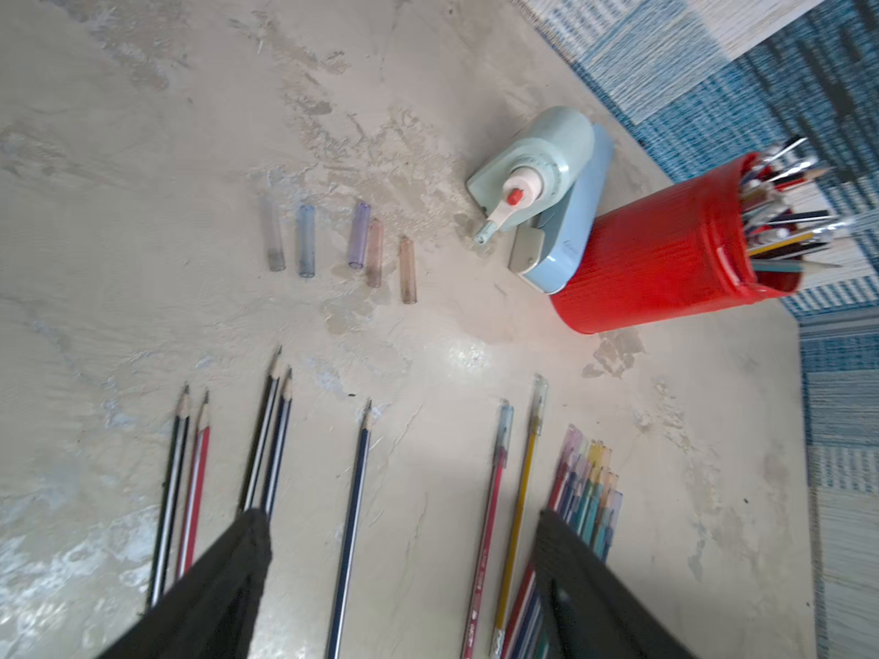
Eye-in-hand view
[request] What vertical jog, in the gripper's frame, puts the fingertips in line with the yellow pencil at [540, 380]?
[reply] 4.1 inches down
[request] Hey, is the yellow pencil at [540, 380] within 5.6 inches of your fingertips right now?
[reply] No
